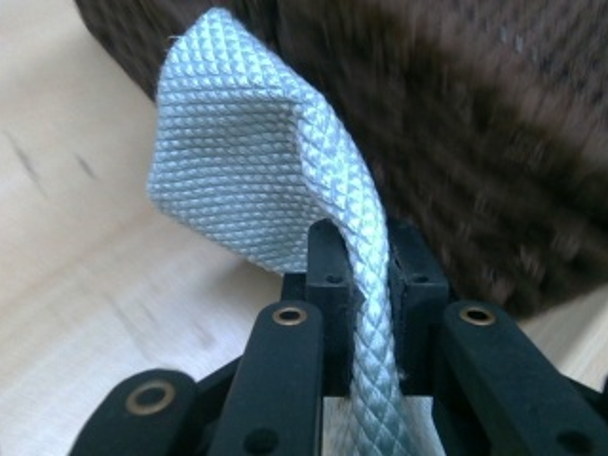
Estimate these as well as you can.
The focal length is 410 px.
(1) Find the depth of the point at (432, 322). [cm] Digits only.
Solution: 8
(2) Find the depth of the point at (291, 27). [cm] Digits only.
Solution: 11
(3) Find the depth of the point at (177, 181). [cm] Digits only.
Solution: 11
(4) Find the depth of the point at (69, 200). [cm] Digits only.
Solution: 18
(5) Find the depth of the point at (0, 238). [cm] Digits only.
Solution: 17
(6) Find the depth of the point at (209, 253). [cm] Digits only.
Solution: 18
